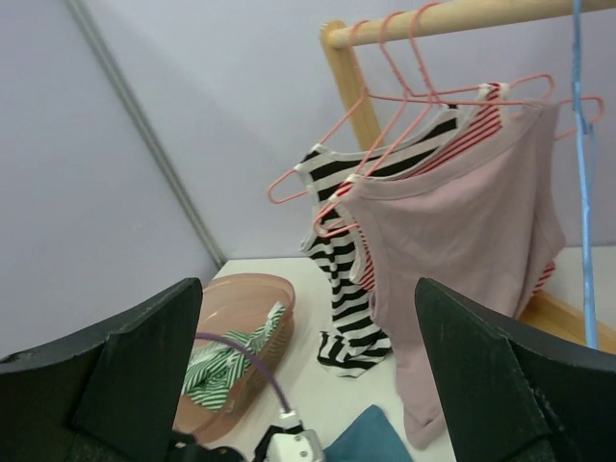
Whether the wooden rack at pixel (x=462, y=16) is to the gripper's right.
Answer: yep
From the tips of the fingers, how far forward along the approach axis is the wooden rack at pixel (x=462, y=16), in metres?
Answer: 0.312m
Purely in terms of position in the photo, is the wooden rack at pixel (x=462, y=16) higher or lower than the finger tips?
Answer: higher
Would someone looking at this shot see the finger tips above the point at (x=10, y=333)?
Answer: yep
